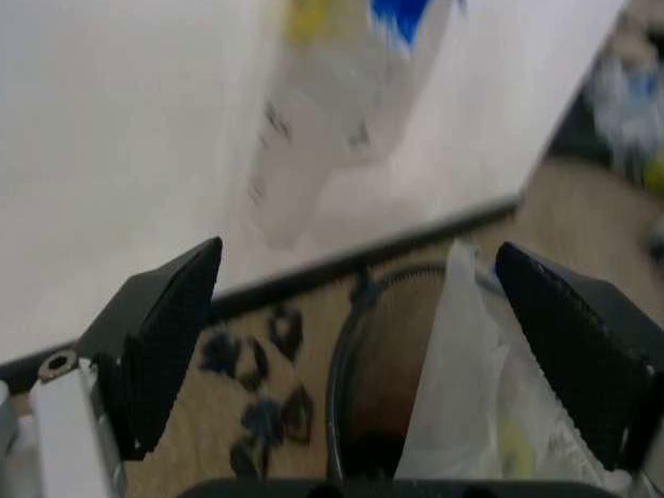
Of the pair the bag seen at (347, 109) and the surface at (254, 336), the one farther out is the surface at (254, 336).
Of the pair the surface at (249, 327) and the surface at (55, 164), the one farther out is the surface at (249, 327).
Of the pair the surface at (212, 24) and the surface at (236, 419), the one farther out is the surface at (236, 419).
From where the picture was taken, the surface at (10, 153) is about 29.7 cm away.
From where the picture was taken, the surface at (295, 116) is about 33.3 cm away.
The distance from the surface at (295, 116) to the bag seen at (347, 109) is 5.0 cm.
